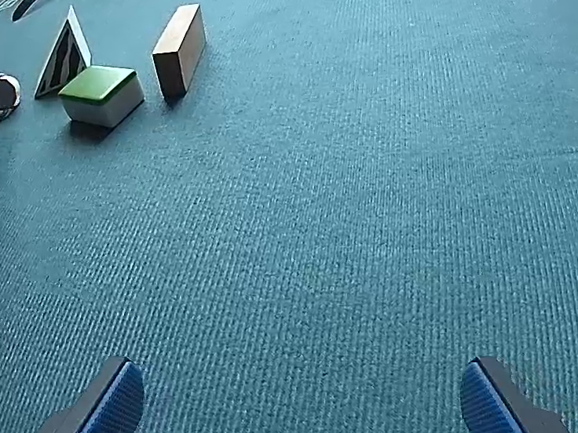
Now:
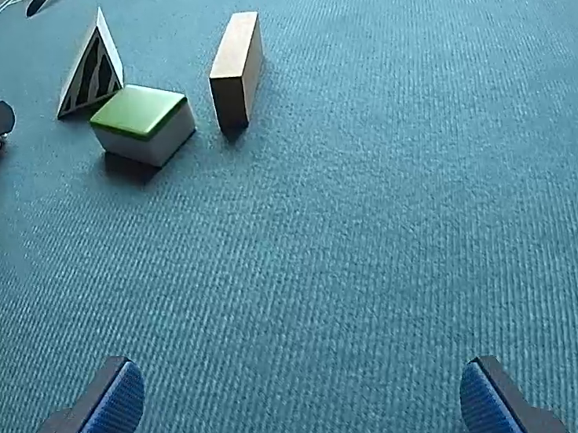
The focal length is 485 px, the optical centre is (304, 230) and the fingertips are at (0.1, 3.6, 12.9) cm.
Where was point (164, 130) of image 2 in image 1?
[116, 97]
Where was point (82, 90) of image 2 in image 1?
[55, 75]
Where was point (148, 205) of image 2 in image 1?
[101, 158]
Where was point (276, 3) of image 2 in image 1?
[220, 0]
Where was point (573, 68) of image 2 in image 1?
[477, 40]
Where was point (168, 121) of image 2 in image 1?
[119, 90]
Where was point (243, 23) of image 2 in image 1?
[185, 13]
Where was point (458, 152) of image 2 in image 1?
[356, 105]
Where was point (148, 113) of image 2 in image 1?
[103, 83]
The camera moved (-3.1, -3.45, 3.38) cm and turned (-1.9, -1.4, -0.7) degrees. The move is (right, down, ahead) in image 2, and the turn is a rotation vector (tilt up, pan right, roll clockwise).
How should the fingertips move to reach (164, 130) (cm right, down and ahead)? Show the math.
Same point in image 1: (116, 97)
Lens distortion: too large to triangulate
Estimated depth ≈ 19.3 cm
Right of the camera ≈ -5.8 cm
Down from the camera ≈ -4.2 cm
From the fingertips = (right, down, depth) − fingertips = (-5.8, -4.2, 19.3) − (0.1, 3.6, 12.9) = (-5.9, -7.8, 6.4) cm
Between the fingers? no
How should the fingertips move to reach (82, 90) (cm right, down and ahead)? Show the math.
Same point in image 1: (55, 75)
Lens distortion: too large to triangulate
Estimated depth ≈ 23.4 cm
Right of the camera ≈ -12.0 cm
Down from the camera ≈ -7.5 cm
From the fingertips = (right, down, depth) − fingertips = (-12.0, -7.5, 23.4) − (0.1, 3.6, 12.9) = (-12.1, -11.1, 10.5) cm
Between the fingers? no
